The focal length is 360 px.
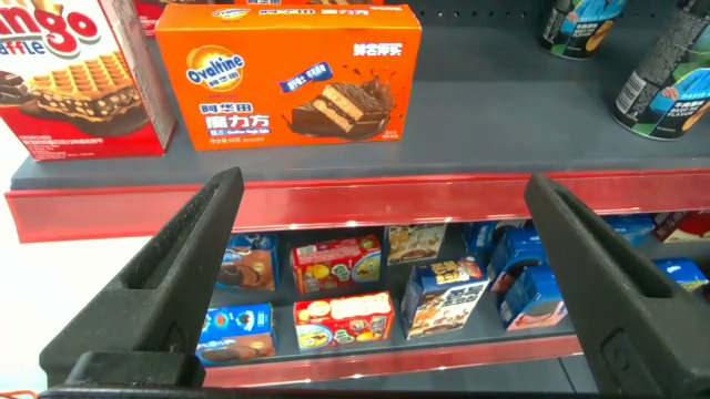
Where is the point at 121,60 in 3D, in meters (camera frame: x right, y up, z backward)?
(-0.144, 0.087, -0.223)

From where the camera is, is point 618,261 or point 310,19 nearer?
point 618,261

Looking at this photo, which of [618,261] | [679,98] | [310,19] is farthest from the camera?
[679,98]

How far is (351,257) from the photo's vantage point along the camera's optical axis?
0.60m

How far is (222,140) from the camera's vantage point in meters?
0.28

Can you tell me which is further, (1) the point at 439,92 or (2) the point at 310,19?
(1) the point at 439,92

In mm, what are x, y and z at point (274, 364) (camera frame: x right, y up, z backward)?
(-126, -247, -562)

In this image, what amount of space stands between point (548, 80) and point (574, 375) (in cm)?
86.0

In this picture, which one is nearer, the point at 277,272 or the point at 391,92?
the point at 391,92

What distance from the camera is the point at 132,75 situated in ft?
0.76

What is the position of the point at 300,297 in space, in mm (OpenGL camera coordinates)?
(-98, -163, -634)

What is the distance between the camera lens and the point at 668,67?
12.40 inches

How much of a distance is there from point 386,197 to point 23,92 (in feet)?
0.82

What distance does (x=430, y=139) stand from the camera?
1.043ft

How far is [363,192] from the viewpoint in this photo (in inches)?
11.00

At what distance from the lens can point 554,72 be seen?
427 millimetres

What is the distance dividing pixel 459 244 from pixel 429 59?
15.27 inches

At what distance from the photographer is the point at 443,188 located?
11.40 inches

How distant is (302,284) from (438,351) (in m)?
0.25

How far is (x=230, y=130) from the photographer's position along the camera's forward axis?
27.3 cm

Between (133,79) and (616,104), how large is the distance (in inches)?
16.63

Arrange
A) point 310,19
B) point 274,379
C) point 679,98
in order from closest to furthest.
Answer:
1. point 310,19
2. point 679,98
3. point 274,379

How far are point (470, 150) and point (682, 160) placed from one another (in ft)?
0.69
